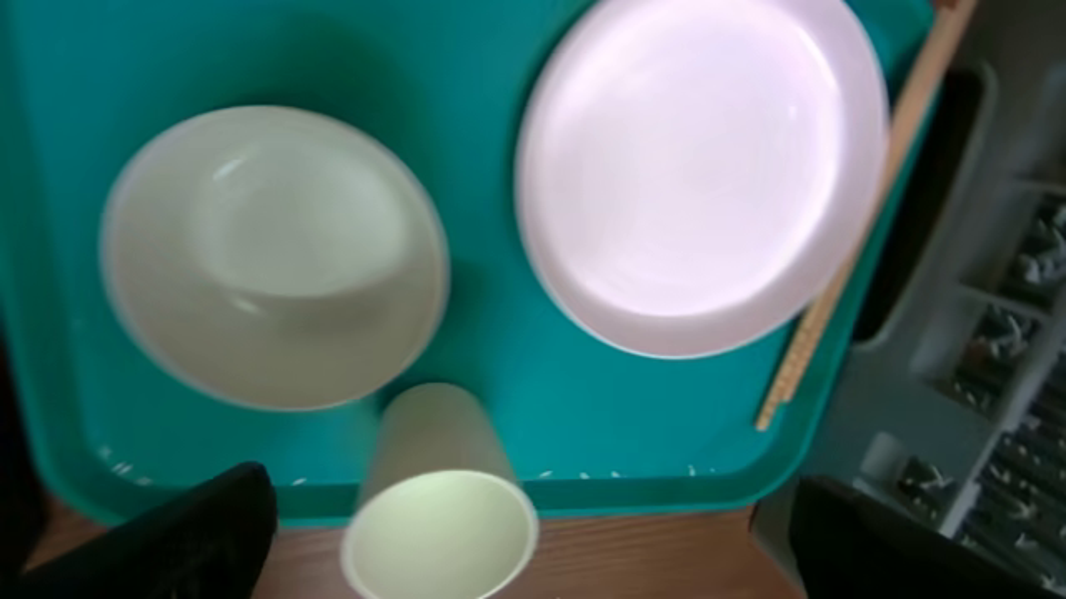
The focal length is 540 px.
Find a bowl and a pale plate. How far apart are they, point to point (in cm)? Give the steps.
Bowl: at (275, 252), depth ≈ 24.1 cm
Pale plate: at (705, 127), depth ≈ 26.2 cm
Difference across the image ≈ 20.9 cm
Depth difference = 26.2 - 24.1 = 2.1 cm
Distance = √(difference across the image² + depth difference²) = √(20.9² + 2.1²) = 21.0 cm
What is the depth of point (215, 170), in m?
0.219
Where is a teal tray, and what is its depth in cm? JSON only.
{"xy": [630, 438], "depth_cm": 32.7}
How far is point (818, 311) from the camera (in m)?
0.308
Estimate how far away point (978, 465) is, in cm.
24.9
